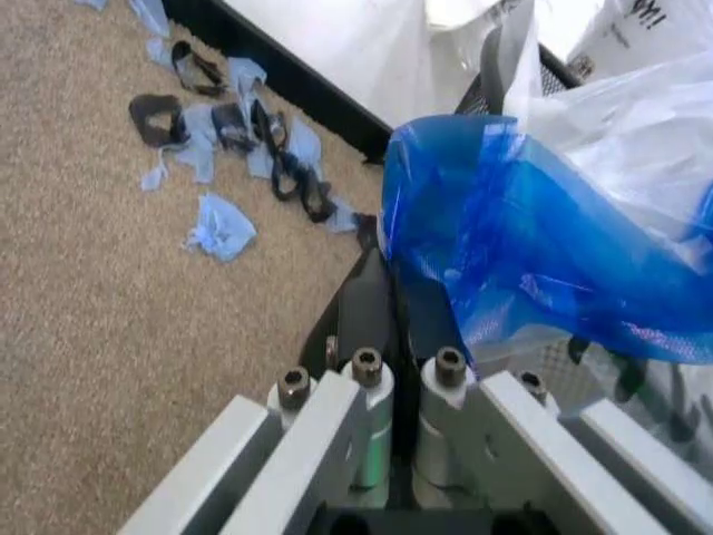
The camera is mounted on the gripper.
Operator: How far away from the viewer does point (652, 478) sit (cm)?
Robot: about 6.1 centimetres
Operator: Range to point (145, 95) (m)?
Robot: about 0.388 metres
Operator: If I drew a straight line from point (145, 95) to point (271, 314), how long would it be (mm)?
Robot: about 225 millimetres
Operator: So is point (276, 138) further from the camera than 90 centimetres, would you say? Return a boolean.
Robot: false
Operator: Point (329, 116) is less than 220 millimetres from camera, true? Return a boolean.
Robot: false
